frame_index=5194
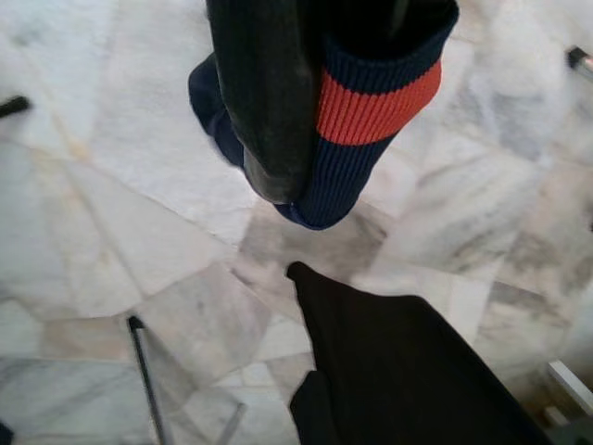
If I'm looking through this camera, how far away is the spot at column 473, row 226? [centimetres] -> 84 centimetres
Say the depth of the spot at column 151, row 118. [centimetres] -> 64 centimetres
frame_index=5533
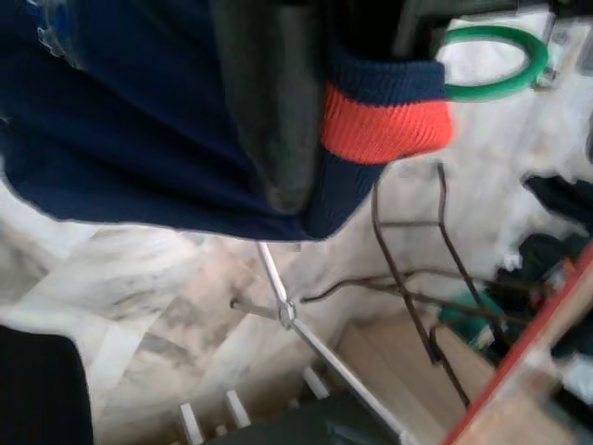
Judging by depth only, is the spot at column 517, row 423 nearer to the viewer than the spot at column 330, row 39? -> no
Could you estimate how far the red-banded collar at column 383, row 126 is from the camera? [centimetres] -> 7 centimetres
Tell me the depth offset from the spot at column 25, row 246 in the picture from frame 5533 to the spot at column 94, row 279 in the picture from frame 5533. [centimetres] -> 12 centimetres
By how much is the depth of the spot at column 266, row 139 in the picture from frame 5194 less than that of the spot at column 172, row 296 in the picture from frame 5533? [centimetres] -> 99 centimetres
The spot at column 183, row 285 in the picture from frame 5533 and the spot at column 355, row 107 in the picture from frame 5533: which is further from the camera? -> the spot at column 183, row 285 in the picture from frame 5533
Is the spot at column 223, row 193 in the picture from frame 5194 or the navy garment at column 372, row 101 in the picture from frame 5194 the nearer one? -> the navy garment at column 372, row 101 in the picture from frame 5194
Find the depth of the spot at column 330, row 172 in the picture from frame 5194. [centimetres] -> 7 centimetres
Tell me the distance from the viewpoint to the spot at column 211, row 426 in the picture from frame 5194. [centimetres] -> 104 centimetres
